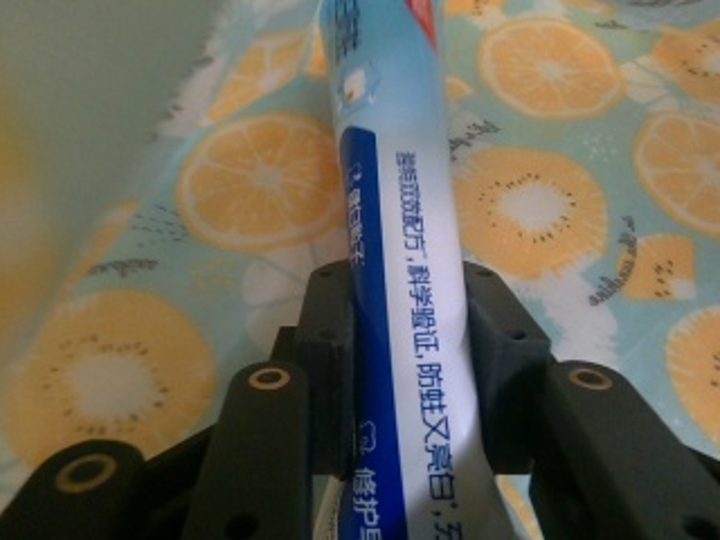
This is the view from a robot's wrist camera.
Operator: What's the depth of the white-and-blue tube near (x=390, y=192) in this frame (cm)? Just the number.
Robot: 9.3
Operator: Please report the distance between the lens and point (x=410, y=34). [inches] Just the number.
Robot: 4.1
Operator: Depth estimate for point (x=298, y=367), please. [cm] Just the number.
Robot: 7.4
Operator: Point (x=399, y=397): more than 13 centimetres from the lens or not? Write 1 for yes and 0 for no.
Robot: 0
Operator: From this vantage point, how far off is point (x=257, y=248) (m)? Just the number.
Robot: 0.131
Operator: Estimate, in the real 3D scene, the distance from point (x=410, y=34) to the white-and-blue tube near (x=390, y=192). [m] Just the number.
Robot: 0.038
